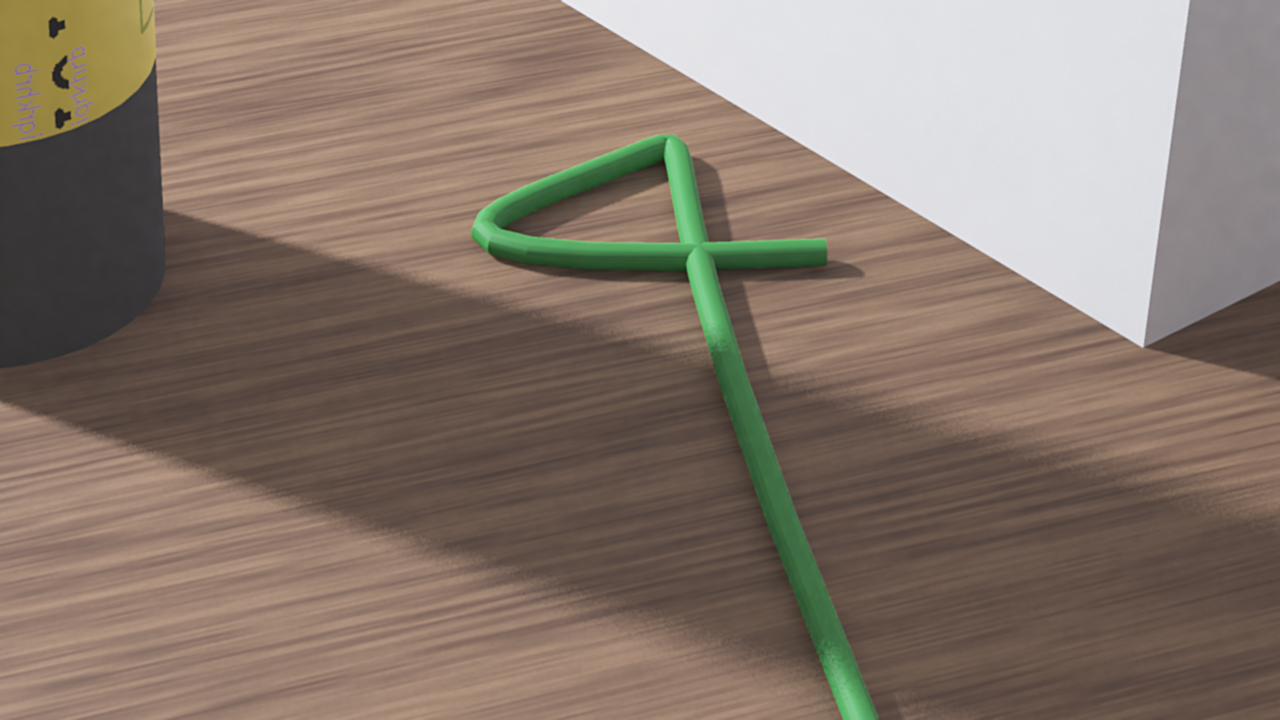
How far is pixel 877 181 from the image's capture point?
60.9cm

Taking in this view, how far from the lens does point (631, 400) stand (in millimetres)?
553

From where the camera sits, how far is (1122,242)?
0.566 m

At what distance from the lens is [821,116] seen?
0.615 meters

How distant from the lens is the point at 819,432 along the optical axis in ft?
1.797

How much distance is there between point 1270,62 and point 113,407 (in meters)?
0.190

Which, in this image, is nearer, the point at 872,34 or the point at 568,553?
the point at 568,553

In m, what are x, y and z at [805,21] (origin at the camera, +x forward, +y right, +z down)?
(0.609, 0.029, -0.058)

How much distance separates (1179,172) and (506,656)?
138 millimetres

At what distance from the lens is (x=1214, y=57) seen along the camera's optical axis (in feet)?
1.795

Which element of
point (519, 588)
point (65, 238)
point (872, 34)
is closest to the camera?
point (519, 588)

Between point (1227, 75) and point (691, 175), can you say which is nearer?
point (1227, 75)

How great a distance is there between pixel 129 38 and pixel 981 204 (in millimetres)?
145

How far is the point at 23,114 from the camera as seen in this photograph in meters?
0.532

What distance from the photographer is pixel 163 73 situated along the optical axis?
25.02 inches

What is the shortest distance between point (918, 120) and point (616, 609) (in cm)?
12.6

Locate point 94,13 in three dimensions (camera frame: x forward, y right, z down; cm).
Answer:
(53.2, -8.2, -5.2)

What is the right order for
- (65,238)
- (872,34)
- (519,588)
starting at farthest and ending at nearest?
(872,34)
(65,238)
(519,588)

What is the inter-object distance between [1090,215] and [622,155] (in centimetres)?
8.6

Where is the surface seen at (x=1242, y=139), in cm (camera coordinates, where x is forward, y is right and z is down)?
(56.3, 9.6, -3.5)

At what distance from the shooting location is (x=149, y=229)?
566mm

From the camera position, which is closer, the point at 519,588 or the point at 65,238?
the point at 519,588

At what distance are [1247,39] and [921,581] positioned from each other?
10.4cm
